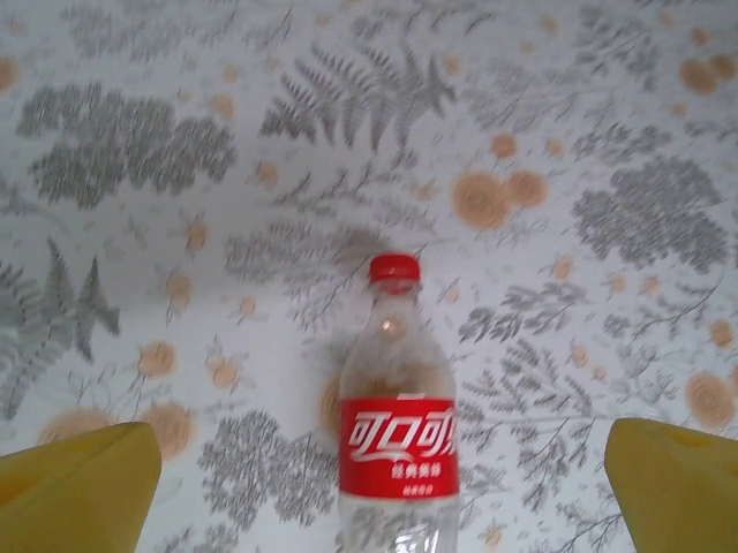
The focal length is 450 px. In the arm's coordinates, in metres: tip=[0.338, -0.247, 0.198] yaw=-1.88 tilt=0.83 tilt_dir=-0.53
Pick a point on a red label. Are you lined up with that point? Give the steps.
Red label: pixel (398, 442)
Spot straight below the gripper: (307, 442)
Offset right in the picture ≈ 0.037 m
Offset up in the picture ≈ -0.001 m
Picture right, in the arm's axes = (cos(yaw), sin(yaw)) = (cos(-1.88), sin(-1.88)) = (-0.304, -0.953)
Picture up, in the arm's axes = (-sin(yaw), cos(yaw)) = (0.953, -0.304)
Move = offset right × picture right + offset up × picture up = 0.037 × (-0.304, -0.953) + (-0.001) × (0.953, -0.304) = (-0.012, -0.035) m
Goal = tip + move = (0.338, -0.247) + (-0.012, -0.035) = (0.326, -0.282) m
Distance to move = √((-0.012)² + (-0.035)²) = 0.037 m
Lined up (within 0.02 m)? 0.037 ≥ 0.02, so no
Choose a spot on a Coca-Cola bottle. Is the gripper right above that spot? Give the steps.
Coca-Cola bottle: pixel (398, 472)
Spot straight below the gripper: (307, 442)
Offset right in the picture ≈ 0.037 m
Offset up in the picture ≈ -0.013 m
Picture right, in the arm's axes = (cos(yaw), sin(yaw)) = (cos(-1.88), sin(-1.88)) = (-0.304, -0.953)
Picture up, in the arm's axes = (-sin(yaw), cos(yaw)) = (0.953, -0.304)
Move = offset right × picture right + offset up × picture up = 0.037 × (-0.304, -0.953) + (-0.013) × (0.953, -0.304) = (-0.024, -0.031) m
Goal = tip + move = (0.338, -0.247) + (-0.024, -0.031) = (0.314, -0.278) m
Distance to move = √((-0.024)² + (-0.031)²) = 0.039 m
Lined up (within 0.02 m)? 0.039 ≥ 0.02, so no
